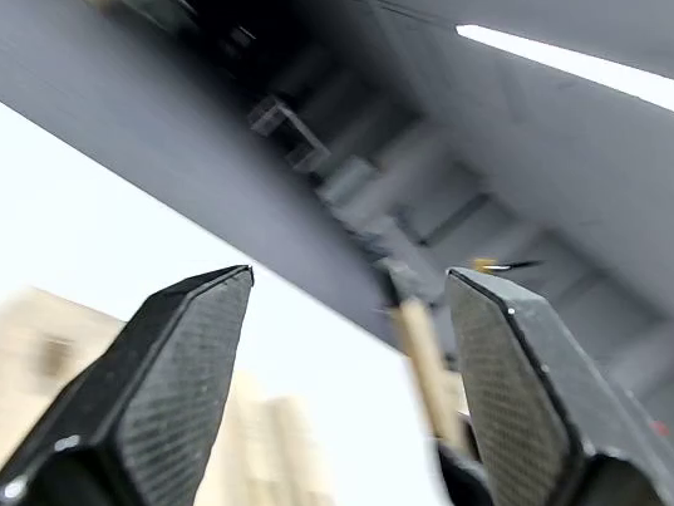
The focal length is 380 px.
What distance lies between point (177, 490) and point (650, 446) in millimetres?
70

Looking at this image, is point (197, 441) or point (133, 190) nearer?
point (197, 441)

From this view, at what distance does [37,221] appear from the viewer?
0.293m

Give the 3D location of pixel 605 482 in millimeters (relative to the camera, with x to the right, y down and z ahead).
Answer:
(32, 27, 43)

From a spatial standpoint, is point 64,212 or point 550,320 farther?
point 64,212

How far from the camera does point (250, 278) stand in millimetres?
101

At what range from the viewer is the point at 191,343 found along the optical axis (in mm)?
70

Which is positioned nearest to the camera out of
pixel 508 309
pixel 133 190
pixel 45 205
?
pixel 508 309

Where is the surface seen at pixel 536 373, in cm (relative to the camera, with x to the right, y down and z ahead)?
(2.9, 1.8, 5.3)

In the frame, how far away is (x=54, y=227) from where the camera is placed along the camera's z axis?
30.3cm

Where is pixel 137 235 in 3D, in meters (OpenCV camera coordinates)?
(-0.193, -0.017, 0.383)

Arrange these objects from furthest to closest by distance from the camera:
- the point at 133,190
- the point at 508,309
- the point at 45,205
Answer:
the point at 133,190 → the point at 45,205 → the point at 508,309

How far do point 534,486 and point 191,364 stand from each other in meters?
0.059

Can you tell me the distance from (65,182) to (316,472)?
0.332 metres

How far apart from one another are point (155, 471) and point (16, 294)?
0.245 meters

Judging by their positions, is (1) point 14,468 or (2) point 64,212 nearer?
(1) point 14,468

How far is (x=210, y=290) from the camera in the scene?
0.078m

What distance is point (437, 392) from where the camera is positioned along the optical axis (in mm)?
200

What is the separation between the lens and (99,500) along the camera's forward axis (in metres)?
0.052

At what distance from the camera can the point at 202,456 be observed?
0.247ft

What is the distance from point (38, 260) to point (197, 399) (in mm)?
265

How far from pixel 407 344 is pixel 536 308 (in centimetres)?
15.2

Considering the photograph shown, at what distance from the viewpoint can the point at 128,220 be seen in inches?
15.28
